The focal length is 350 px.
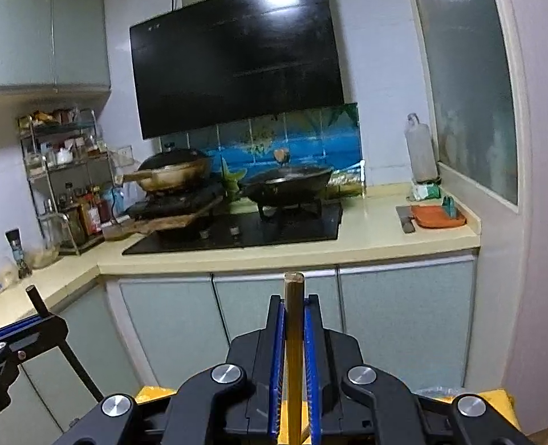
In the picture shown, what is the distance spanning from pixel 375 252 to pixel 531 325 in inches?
17.21

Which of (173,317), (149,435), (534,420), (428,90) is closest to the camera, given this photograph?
(149,435)

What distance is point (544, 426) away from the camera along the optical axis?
24.73 inches

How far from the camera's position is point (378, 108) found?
128.9cm

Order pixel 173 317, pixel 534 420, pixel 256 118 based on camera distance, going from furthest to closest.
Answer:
1. pixel 256 118
2. pixel 173 317
3. pixel 534 420

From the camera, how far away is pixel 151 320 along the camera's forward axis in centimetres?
111.7

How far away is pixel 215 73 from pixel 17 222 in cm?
98.8

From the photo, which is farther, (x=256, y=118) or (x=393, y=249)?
(x=256, y=118)

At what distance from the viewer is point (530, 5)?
0.405 meters

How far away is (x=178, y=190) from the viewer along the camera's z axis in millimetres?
1210

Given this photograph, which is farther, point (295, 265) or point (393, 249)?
point (295, 265)

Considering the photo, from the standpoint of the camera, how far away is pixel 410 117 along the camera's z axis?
1.240 meters

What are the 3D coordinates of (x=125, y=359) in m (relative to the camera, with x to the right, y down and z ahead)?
(-0.571, 0.517, 1.181)

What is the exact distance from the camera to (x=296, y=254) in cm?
92.8

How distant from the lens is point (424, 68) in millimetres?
1192

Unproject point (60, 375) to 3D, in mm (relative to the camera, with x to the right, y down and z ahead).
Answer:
(-658, 464, 854)

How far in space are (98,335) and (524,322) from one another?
1246 mm

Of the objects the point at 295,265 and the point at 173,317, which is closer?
the point at 295,265

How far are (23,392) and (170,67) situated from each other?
126.4 centimetres

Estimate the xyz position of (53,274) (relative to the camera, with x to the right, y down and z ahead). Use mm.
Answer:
(-782, 184, 1059)

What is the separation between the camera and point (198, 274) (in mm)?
1018

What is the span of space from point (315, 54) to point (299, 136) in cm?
34.7

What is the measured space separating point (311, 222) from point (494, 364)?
709 millimetres
